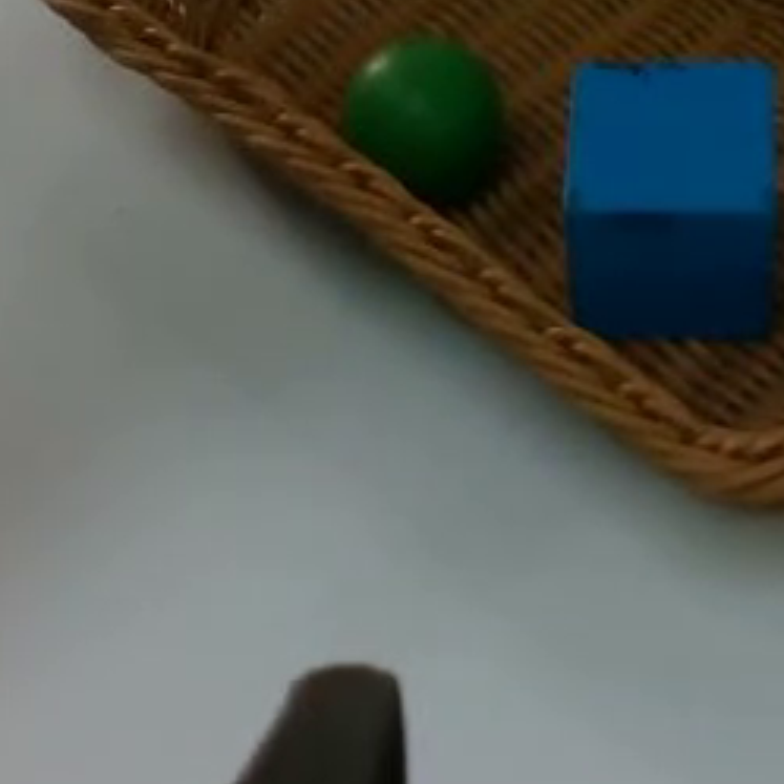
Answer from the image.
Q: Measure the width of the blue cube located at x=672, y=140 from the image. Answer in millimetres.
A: 48 millimetres
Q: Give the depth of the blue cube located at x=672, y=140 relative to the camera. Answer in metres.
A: 0.461 metres
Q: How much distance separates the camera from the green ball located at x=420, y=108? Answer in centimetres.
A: 50.2 centimetres
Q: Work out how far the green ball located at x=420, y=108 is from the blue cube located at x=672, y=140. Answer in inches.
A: 3.0 inches
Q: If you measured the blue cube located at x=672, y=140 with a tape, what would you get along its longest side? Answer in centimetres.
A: 6.8 centimetres
